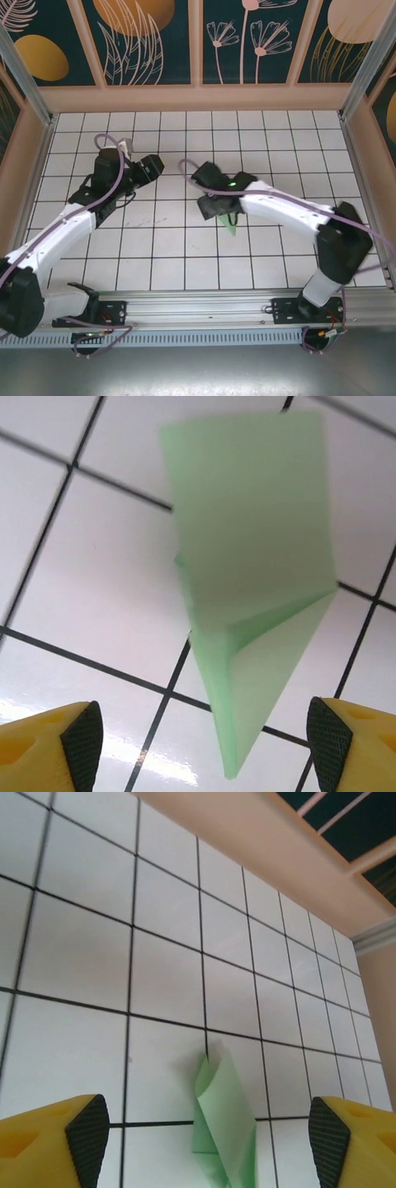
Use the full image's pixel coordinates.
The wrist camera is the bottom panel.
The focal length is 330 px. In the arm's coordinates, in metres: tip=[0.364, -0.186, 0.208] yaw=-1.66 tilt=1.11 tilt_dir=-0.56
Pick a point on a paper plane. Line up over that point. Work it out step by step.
Paper plane: at (222, 1114)
Spot straight below the gripper: (15, 1135)
Error right in the image: about 0.199 m
Error up in the image: about 0.029 m
Image right, in the arm's axes = (cos(yaw), sin(yaw)) = (cos(-1.66), sin(-1.66)) = (-0.089, -0.996)
Image up, in the arm's axes = (-sin(yaw), cos(yaw)) = (0.996, -0.089)
Move = error right * image right + error up * image up = 0.199 * (-0.089, -0.996) + 0.029 * (0.996, -0.089) = (0.011, -0.201) m
Target = tip + move = (0.364, -0.186) + (0.011, -0.201) = (0.375, -0.387) m
Distance to move = sqrt(0.011^2 + (-0.201)^2) = 0.201 m
Lined up to begin with (within 0.02 m)? 0.201 >= 0.02, so no
